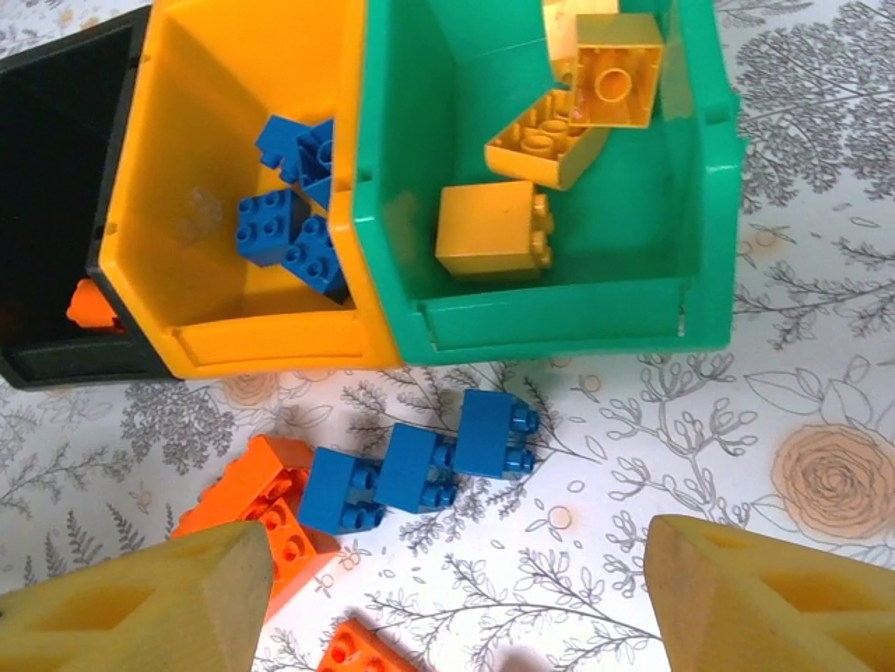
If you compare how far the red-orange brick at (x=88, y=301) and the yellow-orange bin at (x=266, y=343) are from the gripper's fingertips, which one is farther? the red-orange brick
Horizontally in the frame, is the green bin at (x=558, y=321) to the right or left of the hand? right
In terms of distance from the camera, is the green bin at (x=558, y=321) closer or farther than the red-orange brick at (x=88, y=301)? closer
